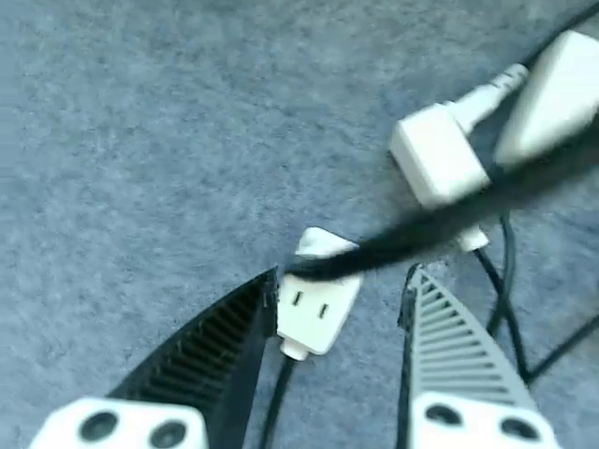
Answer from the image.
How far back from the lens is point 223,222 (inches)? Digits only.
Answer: 7.9
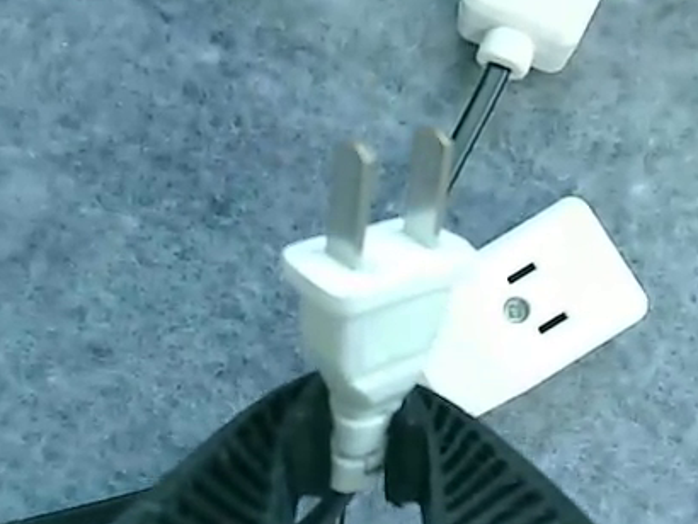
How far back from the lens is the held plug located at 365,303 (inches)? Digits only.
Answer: 4.0
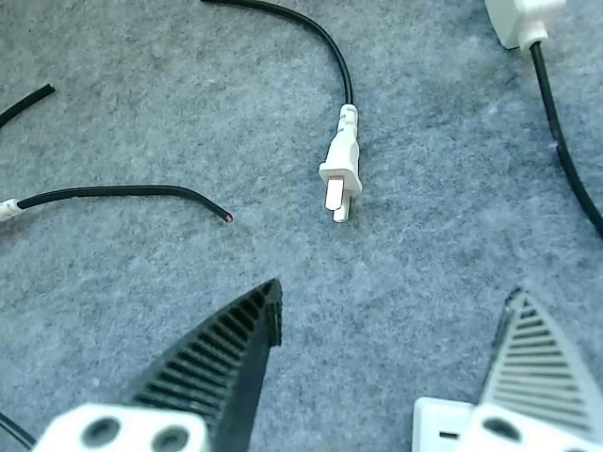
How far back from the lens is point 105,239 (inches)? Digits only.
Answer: 8.4
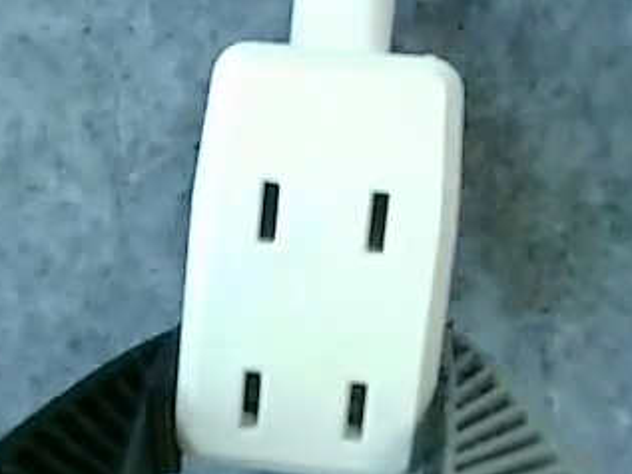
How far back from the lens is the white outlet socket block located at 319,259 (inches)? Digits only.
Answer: 4.3
